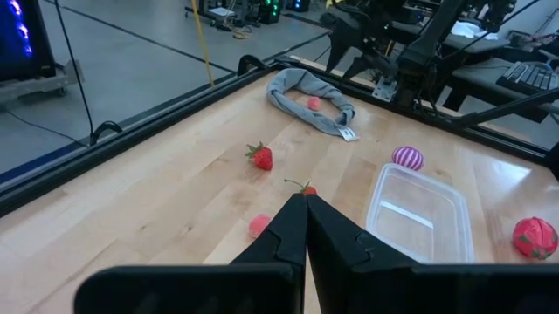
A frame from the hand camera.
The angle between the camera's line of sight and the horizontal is 36 deg.
